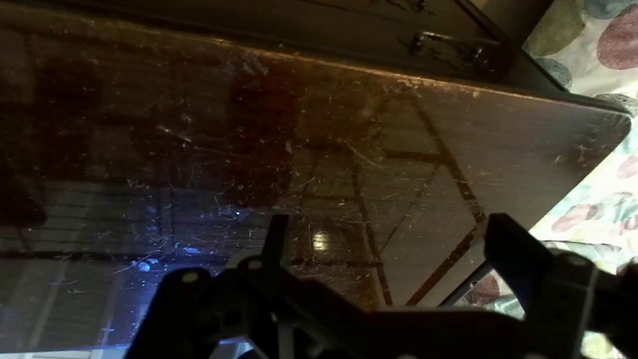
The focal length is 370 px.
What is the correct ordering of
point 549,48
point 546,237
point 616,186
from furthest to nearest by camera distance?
point 546,237 → point 616,186 → point 549,48

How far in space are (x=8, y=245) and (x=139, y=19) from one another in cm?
26.8

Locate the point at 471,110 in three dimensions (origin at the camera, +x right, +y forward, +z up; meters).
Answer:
(0.118, 0.288, 0.056)

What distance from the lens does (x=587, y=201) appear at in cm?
104.3

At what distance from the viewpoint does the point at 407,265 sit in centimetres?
47.0

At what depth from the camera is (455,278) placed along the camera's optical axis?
0.517 metres

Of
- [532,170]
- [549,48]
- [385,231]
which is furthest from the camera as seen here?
[549,48]

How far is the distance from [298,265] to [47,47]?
312 mm

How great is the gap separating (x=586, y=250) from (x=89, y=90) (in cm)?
149.7

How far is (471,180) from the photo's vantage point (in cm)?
35.6

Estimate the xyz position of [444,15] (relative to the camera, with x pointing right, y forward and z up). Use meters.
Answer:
(0.151, 0.448, 0.204)

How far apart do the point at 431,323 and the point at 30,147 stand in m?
0.299

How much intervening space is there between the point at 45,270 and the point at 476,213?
1.499 ft

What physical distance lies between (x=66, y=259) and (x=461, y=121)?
395mm

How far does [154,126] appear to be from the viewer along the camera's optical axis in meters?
0.264

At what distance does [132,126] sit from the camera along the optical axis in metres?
0.261

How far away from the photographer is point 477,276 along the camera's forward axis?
490 millimetres

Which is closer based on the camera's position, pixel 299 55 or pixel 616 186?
pixel 299 55

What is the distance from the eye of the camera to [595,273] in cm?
11.1

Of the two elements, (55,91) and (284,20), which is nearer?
(55,91)

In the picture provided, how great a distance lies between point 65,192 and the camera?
0.988 feet

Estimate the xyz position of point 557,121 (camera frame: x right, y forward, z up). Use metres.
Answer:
(0.198, 0.307, 0.051)
